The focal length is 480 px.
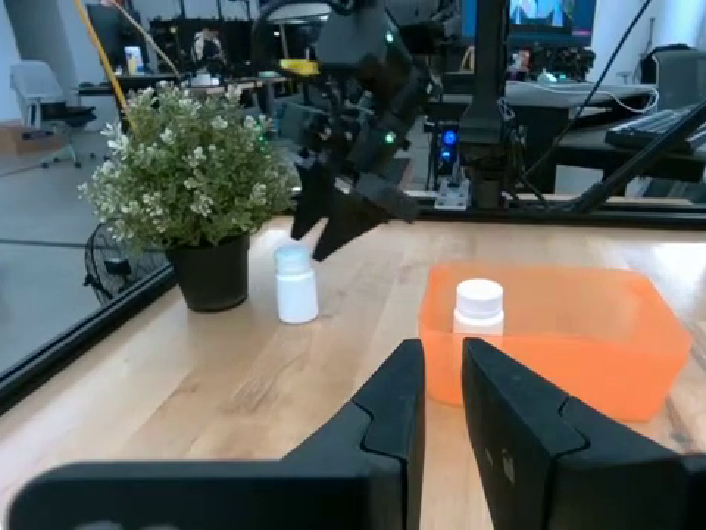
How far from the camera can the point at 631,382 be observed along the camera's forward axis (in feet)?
0.989

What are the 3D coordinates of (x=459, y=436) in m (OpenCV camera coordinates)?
(0.073, 0.117, 0.319)

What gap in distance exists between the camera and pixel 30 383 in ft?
1.316

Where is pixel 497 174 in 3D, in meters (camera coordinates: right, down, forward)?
(0.218, -0.136, 0.699)

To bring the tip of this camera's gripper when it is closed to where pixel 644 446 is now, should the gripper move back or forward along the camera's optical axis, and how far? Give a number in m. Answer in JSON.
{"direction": "back", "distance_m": 0.051}

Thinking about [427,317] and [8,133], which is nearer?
[427,317]

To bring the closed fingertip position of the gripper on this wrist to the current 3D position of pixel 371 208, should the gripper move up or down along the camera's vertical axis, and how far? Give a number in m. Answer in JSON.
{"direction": "up", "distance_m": 0.073}

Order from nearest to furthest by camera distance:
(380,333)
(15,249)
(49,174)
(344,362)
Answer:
(344,362) → (380,333) → (15,249) → (49,174)

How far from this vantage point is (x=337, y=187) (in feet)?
1.418

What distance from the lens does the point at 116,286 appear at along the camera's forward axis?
175.0cm

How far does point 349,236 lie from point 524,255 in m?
0.256

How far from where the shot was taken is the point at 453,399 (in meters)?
0.347

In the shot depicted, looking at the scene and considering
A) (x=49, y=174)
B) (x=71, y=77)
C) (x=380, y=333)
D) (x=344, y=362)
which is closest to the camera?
(x=344, y=362)

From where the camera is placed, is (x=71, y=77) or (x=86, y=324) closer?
(x=86, y=324)

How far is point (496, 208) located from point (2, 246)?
2997 millimetres

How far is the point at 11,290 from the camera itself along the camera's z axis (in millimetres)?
2268

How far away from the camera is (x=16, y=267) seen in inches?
99.15

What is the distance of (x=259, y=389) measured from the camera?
1.238 ft

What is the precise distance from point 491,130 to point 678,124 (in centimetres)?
24.7

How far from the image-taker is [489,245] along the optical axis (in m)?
0.625

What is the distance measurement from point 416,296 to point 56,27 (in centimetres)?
531.8

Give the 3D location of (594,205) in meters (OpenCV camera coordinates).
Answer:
(0.356, -0.088, 0.670)

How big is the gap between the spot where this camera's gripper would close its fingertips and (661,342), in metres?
0.296

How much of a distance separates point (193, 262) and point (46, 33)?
526.5 cm

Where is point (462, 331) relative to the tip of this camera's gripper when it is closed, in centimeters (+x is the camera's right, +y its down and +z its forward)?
(6.6, 3.2, 25.7)

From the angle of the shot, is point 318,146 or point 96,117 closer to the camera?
point 318,146

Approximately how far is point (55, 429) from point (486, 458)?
0.365m
